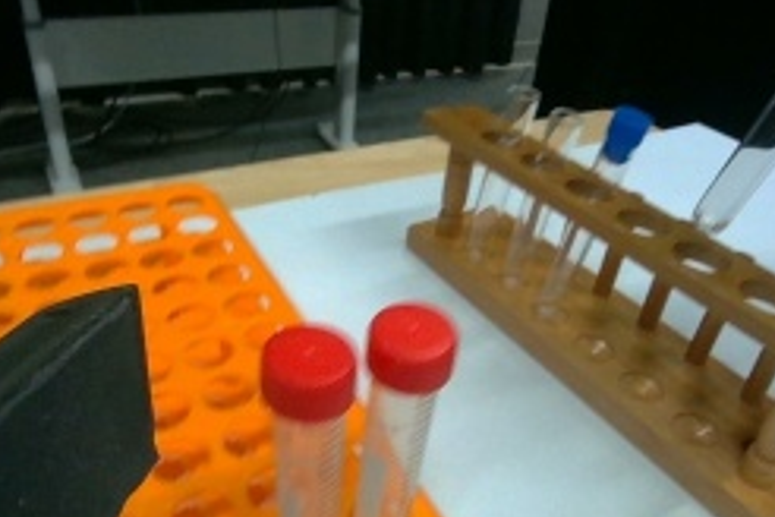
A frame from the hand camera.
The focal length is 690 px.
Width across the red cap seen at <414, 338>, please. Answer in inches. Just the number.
0.7

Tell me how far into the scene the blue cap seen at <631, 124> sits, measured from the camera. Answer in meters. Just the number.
0.280

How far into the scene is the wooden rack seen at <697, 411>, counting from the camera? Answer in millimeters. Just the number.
297

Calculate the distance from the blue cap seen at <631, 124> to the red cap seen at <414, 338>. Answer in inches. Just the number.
6.9

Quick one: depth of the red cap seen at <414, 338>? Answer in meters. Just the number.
0.154

